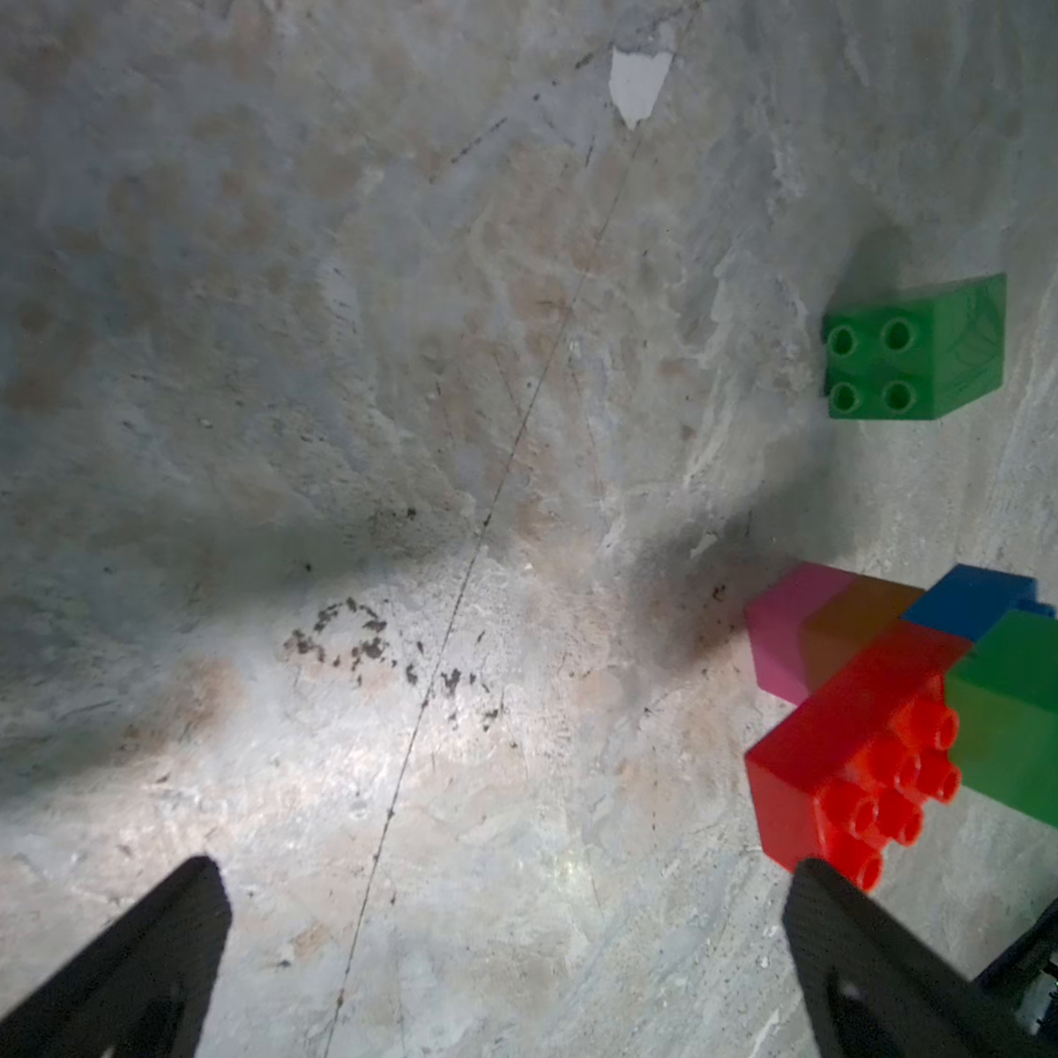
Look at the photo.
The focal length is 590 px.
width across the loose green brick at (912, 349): 33 mm
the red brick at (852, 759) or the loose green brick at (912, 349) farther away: The loose green brick
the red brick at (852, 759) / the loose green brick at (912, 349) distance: 111 mm
